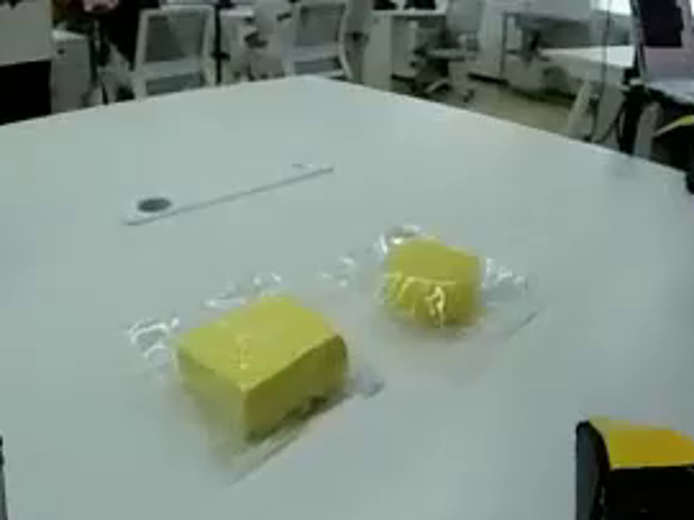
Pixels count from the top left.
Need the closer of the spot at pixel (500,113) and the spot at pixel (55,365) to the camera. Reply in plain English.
Pretty sure it's the spot at pixel (55,365).
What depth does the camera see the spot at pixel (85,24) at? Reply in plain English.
Somewhere near 295.2 centimetres.
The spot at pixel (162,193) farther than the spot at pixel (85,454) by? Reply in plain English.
34.5 centimetres.
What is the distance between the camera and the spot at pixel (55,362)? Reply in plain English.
It's 34.7 centimetres away.
